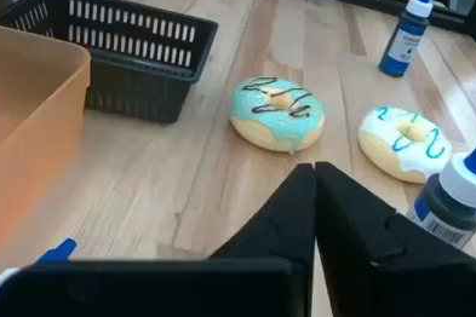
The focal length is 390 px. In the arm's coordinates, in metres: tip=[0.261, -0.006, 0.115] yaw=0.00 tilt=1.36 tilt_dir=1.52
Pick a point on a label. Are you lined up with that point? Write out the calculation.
Label: at (463, 236)
Spot straight below the gripper: below the picture
Error right in the picture ≈ 0.105 m
Error up in the picture ≈ 0.055 m
Picture right, in the arm's axes = (cos(yaw), sin(yaw)) = (cos(0.00), sin(0.00)) = (1.000, 0.000)
Picture up, in the arm's axes = (-sin(yaw), cos(yaw)) = (0.000, 1.000)
Move = error right × picture right + error up × picture up = 0.105 × (1.000, 0.000) + 0.055 × (0.000, 1.000) = (0.105, 0.055) m
Goal = tip + move = (0.261, -0.006) + (0.105, 0.055) = (0.366, 0.049) m
Distance to move = √(0.105² + 0.055²) = 0.119 m
Lined up (within 0.02 m)? 0.119 ≥ 0.02, so no
